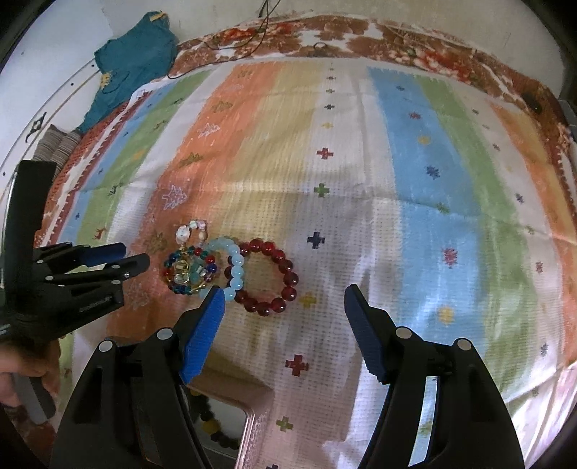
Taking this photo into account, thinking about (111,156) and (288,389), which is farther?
(111,156)

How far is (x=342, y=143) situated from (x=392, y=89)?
0.703 feet

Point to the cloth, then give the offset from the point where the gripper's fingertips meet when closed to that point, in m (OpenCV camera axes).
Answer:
[415, 180], offset (0.148, -0.101, 0.095)

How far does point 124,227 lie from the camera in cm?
25.2

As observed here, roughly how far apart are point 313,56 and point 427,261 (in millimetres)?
534

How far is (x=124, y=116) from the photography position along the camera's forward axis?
17.51 inches

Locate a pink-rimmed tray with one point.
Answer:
(249,426)

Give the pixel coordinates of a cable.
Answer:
(267, 21)

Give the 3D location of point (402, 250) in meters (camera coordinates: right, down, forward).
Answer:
(0.109, 0.014, 0.192)

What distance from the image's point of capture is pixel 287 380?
159 millimetres

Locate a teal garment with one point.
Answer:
[133,58]

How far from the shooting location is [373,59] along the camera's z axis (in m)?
0.398

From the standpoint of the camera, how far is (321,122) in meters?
0.283

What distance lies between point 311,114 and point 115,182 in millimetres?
353

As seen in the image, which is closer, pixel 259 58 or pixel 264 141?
pixel 264 141

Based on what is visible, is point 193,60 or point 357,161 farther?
point 193,60

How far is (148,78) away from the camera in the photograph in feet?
1.628

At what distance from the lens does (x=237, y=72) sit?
1.327ft

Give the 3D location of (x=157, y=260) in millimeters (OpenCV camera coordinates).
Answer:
(-153, 28, 226)

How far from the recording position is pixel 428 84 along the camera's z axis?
334 millimetres

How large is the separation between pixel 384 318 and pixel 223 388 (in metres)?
0.120
